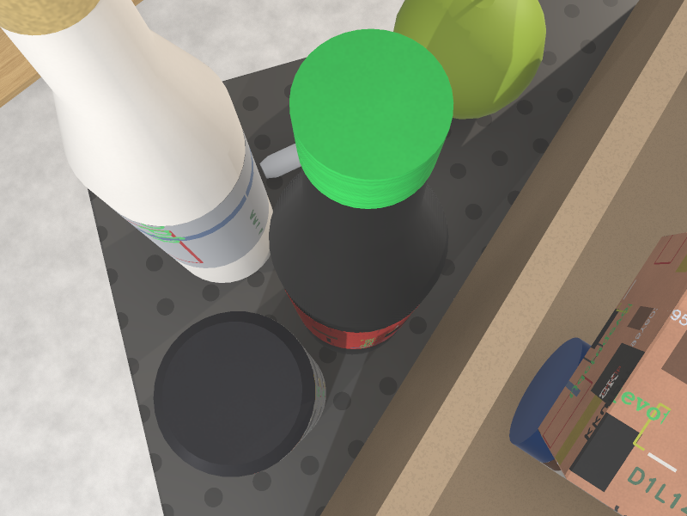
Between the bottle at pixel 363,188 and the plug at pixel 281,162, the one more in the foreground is the bottle.
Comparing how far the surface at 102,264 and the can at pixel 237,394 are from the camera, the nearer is the can at pixel 237,394.
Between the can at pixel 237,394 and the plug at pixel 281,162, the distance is 177 mm.
